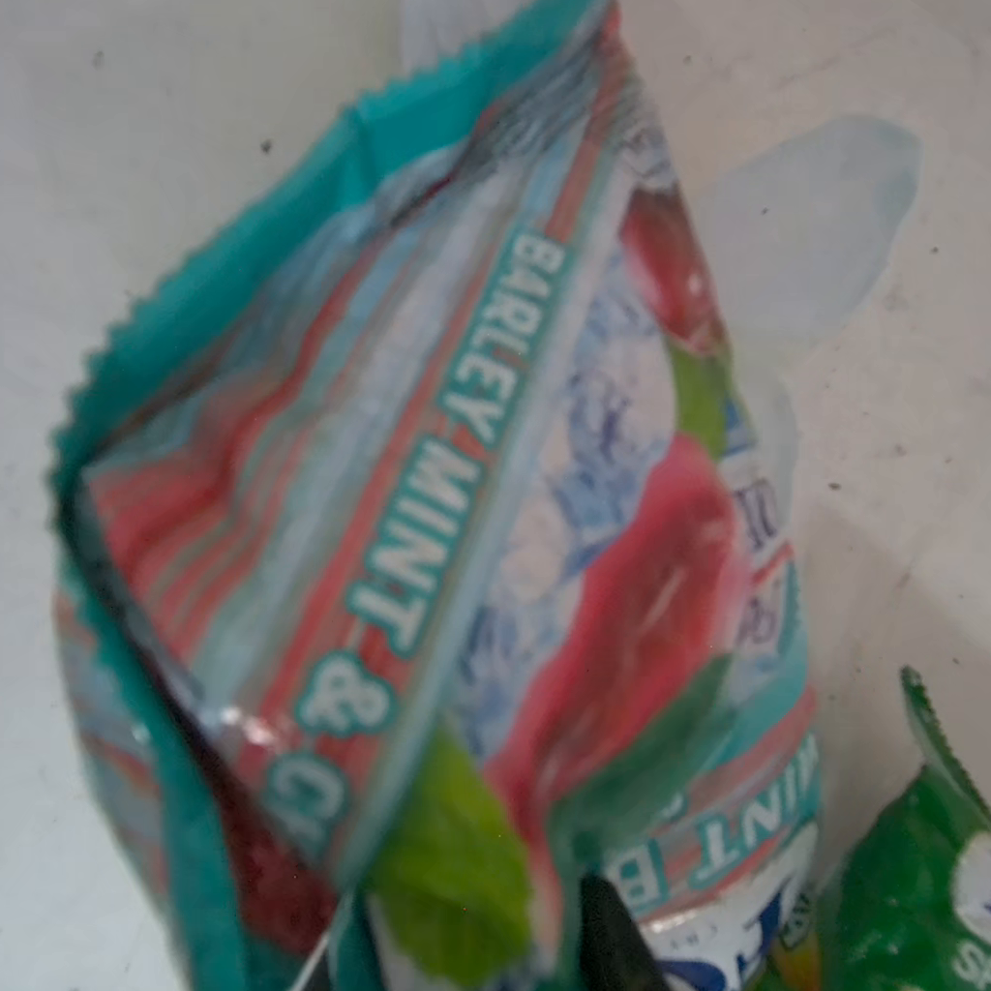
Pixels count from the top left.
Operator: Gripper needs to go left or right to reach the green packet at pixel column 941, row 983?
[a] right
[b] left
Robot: a
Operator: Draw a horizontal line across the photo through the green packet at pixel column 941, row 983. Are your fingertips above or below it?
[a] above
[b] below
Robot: a
